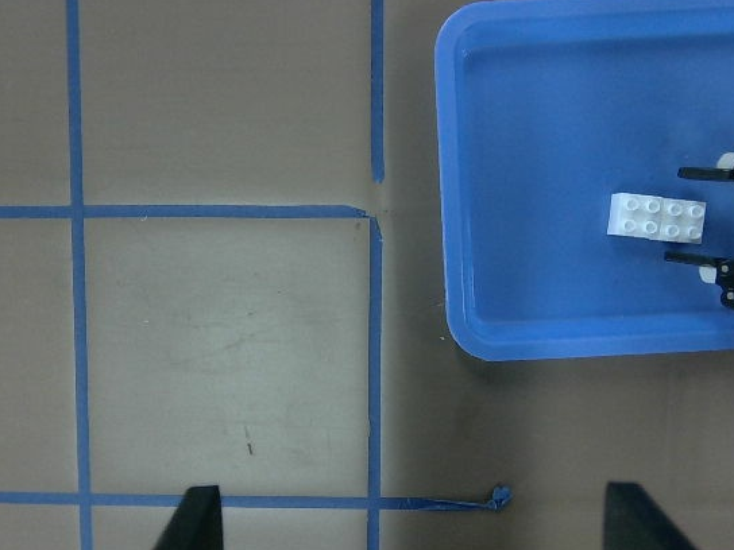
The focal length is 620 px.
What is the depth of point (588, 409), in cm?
50.6
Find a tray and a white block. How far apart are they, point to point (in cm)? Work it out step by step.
Tray: at (575, 101), depth ≈ 48.8 cm
White block: at (638, 216), depth ≈ 47.5 cm
Offset in the image plane ≈ 10.1 cm
Depth offset = 48.8 − 47.5 = 1.3 cm
Total distance = √(offset in the image plane² + depth offset²) = √(10.1² + 1.3²) = 10.2 cm
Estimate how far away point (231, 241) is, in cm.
50.6
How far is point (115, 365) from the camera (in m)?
0.517
